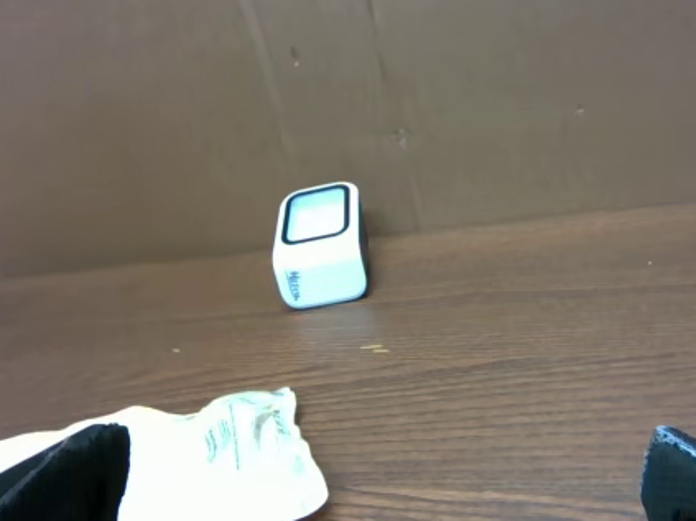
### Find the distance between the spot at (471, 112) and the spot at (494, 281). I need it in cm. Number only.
19.5

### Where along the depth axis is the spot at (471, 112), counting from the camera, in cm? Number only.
57.4

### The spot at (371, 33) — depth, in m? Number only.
0.569

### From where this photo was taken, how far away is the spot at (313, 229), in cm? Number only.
55.2

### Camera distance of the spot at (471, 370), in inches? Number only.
15.6

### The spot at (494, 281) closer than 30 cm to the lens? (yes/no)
No

